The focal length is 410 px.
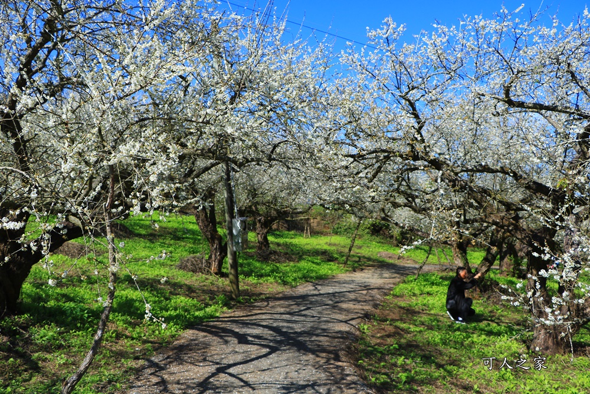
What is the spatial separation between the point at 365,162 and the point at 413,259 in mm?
16427

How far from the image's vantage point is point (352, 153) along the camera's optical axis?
8594 mm

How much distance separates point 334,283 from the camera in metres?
13.7

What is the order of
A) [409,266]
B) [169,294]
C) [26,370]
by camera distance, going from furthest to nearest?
[409,266], [169,294], [26,370]

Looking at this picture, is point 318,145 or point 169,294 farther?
point 169,294

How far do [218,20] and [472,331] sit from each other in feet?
26.7

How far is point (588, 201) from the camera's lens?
5723 mm

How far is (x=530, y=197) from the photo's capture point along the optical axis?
9.25m

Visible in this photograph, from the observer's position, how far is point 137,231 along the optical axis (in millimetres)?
16766

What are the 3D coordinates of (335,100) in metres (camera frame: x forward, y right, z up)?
(8.74, 0.87, 2.07)

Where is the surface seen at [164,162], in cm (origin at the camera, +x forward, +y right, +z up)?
(494, -159, 42)

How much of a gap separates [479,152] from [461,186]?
187cm

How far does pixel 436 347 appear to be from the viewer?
7824 millimetres

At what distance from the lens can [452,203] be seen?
9.55 m

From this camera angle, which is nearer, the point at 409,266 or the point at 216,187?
the point at 216,187

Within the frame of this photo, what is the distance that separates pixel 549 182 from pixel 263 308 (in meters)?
6.64

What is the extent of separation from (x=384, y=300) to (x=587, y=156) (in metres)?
6.67

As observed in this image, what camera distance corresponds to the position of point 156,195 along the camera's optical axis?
13.5 feet

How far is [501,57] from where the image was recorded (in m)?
6.81

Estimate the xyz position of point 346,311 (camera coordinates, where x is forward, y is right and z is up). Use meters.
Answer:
(9.75, 1.22, -2.75)

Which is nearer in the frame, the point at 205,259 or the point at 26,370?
the point at 26,370

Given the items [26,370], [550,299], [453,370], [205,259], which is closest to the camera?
[26,370]

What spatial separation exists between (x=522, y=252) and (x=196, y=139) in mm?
9456
